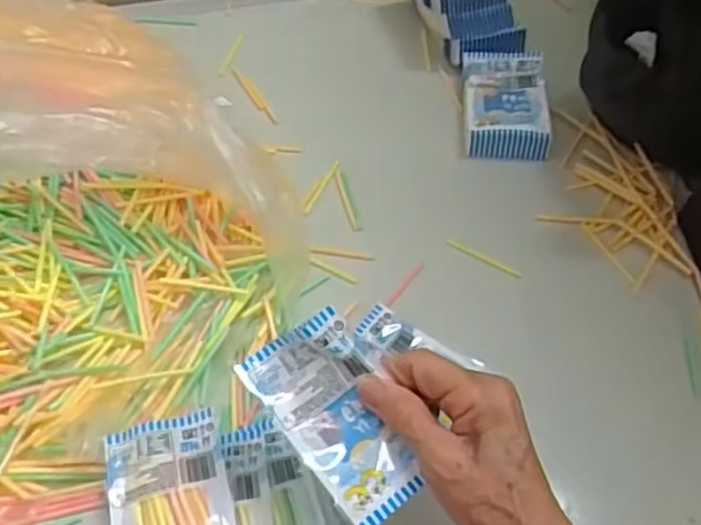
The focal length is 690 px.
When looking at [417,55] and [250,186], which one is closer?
[250,186]

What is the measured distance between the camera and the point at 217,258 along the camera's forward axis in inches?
19.83

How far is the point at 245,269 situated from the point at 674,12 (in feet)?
1.057

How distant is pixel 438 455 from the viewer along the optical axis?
0.320 m

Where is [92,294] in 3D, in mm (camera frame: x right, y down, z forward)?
(-182, 22, 492)

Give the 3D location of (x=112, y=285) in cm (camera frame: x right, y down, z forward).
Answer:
(-16.6, 1.6, 48.7)

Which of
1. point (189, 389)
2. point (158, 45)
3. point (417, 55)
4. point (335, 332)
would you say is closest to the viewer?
point (335, 332)

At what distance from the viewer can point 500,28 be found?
24.62 inches

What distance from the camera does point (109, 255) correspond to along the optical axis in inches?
19.94

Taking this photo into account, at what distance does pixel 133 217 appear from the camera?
1.687ft

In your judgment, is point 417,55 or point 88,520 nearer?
point 88,520

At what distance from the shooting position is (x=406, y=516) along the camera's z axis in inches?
15.74

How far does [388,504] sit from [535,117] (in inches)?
14.39

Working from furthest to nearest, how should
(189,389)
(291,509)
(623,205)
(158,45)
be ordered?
(158,45) → (623,205) → (189,389) → (291,509)

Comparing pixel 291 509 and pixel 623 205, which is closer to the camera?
pixel 291 509

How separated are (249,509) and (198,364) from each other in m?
0.106

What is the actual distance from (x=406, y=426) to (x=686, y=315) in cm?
26.2

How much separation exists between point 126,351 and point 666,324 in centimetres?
37.2

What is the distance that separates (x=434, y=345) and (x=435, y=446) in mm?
140

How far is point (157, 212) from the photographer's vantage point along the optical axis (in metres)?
0.524

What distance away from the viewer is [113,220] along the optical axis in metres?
0.507

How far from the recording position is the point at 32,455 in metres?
0.412

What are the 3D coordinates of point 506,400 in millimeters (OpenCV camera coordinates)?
(74, 65, 324)
